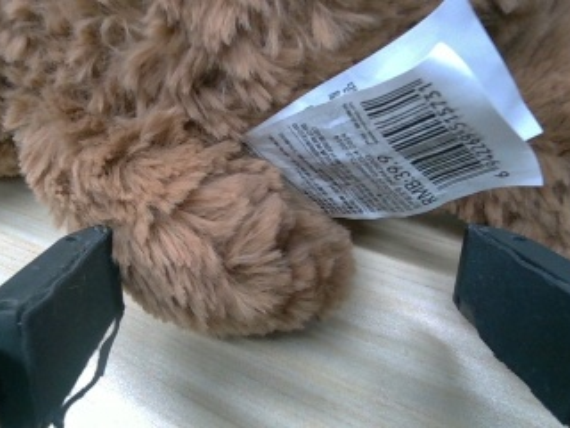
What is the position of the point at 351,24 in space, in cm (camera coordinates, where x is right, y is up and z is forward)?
(1.3, 3.6, 7.5)

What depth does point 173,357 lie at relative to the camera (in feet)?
0.35

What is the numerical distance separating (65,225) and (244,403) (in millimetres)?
65

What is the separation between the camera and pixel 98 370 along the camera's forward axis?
10.4 cm

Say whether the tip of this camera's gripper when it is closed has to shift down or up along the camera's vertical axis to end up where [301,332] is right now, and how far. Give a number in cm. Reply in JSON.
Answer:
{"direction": "down", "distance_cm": 2.7}

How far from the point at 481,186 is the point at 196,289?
0.06m

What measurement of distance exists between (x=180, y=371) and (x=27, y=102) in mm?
84

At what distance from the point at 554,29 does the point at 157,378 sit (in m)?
0.13

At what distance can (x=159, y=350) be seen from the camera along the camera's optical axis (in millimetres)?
108

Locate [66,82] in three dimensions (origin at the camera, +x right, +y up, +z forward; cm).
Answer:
(-5.5, 3.3, 9.2)

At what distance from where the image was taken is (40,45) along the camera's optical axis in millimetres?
90

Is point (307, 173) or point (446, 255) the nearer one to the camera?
point (307, 173)

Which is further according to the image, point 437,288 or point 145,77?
point 437,288

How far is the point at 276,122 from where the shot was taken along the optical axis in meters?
0.09

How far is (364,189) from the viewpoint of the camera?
0.297 feet

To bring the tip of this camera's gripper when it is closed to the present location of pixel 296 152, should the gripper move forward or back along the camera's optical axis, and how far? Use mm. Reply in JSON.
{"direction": "back", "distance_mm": 22}

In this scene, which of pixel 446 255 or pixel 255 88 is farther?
pixel 446 255

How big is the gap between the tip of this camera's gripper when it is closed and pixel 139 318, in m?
0.05

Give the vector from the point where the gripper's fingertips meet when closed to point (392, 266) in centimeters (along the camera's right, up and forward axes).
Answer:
(3.3, -1.0, 0.8)

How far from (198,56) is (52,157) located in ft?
0.15

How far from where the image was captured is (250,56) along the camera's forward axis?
0.08 m

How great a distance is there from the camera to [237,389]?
101 mm

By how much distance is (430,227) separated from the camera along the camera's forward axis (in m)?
0.13

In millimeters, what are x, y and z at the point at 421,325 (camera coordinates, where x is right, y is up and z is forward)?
(37, -31, 110)

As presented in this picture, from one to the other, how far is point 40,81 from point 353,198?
0.09 meters
